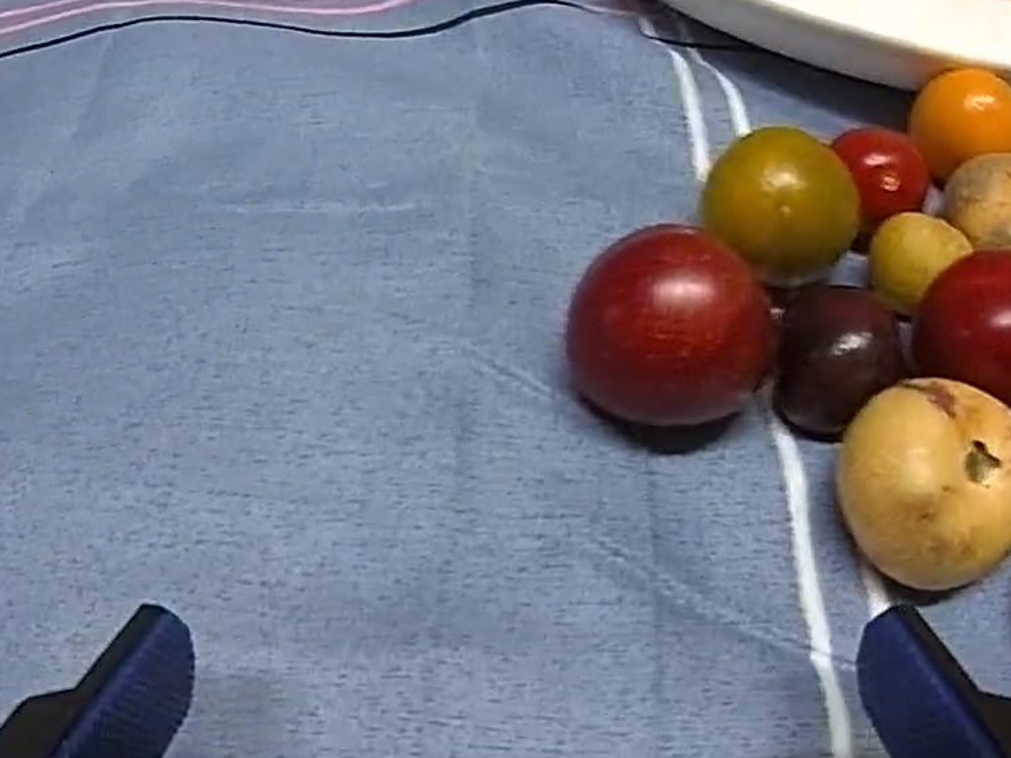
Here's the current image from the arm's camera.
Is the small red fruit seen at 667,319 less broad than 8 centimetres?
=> Yes
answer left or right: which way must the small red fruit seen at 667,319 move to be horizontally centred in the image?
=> left
